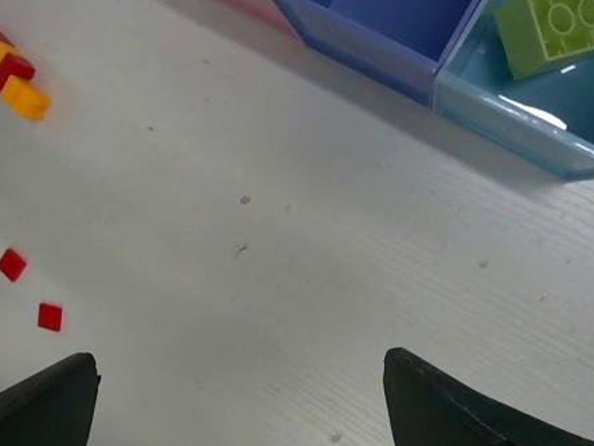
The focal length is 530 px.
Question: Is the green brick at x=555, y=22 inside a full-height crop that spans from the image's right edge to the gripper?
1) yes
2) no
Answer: 1

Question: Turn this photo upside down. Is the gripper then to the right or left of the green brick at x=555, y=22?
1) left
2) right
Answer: 2

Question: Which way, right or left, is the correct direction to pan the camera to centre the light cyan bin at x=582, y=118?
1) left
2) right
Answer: 2

